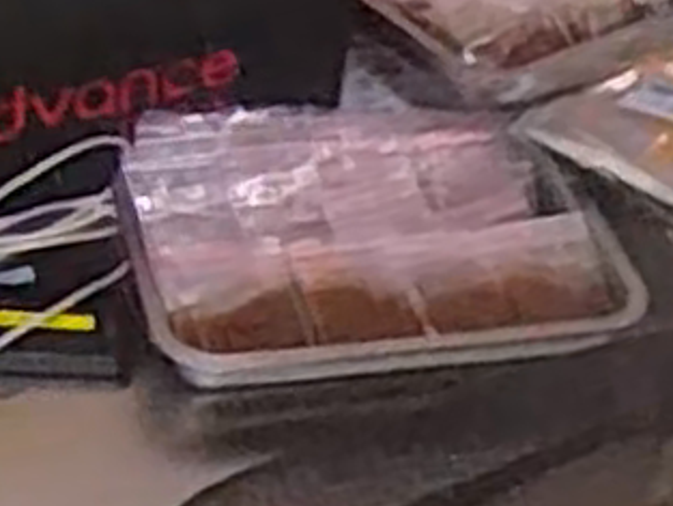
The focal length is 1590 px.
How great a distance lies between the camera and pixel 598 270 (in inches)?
40.90

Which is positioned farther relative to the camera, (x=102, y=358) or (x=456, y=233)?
(x=456, y=233)

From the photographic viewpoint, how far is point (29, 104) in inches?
39.31

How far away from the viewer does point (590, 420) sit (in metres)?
0.96

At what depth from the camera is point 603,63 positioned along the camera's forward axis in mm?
1162

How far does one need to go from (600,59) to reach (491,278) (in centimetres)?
21.1

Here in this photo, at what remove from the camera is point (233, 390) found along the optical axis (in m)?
0.97

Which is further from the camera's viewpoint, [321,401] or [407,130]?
[407,130]

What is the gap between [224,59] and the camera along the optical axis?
3.516ft

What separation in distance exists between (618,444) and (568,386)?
0.04m

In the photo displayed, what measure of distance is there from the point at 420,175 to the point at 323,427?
22.0 cm

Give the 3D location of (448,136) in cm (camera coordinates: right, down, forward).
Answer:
(7.8, -8.2, 112.9)

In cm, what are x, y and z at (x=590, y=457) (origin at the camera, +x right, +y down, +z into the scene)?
(14.7, 11.9, 95.5)

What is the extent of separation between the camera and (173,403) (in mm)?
980

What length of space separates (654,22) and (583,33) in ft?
0.18

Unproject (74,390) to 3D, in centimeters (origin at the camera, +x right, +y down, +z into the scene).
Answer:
(-16.2, 8.5, 97.9)

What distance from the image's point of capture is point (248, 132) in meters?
1.10

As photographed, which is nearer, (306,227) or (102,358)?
(102,358)

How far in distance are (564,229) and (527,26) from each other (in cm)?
16.7

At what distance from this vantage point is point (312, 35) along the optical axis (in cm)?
119.7

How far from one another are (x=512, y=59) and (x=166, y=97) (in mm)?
252
